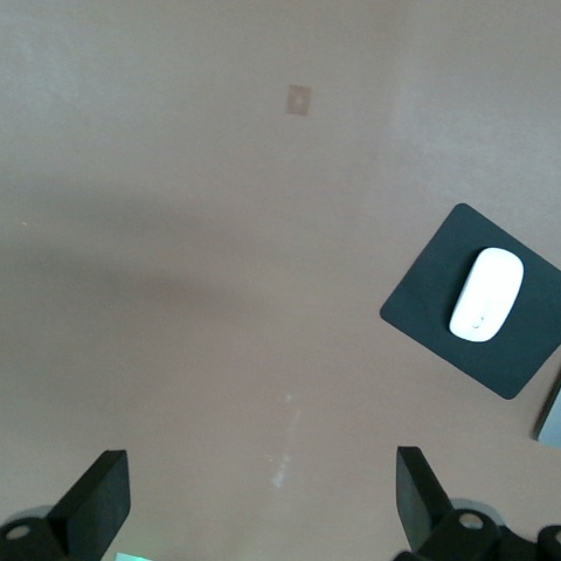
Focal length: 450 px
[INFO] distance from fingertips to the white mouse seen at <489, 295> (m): 0.427
